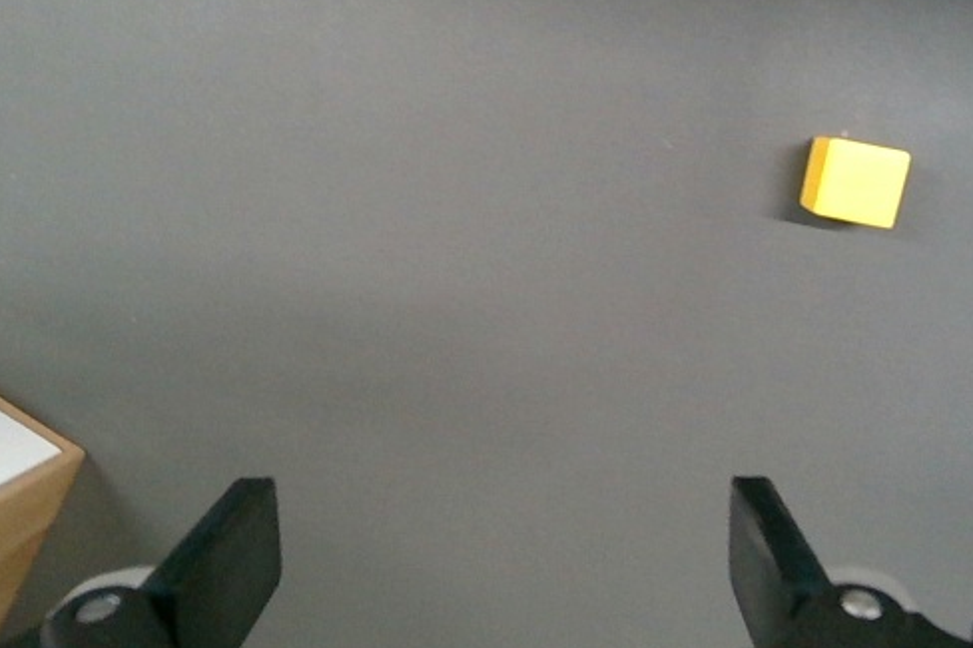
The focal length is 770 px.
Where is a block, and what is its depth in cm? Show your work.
Pixel: (856, 182)
Edge pixels: (803, 172), (905, 193)
Size in pixels = √((905 - 803)² + (193 - 172)²) = 104 px
True size ≈ 6.3 cm
Depth = focal length · true size / size in pixels = 770 · 6.3 / 104 = 46.6 cm
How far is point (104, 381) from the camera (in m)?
0.62
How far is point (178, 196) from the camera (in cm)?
59.6
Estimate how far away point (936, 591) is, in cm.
56.8
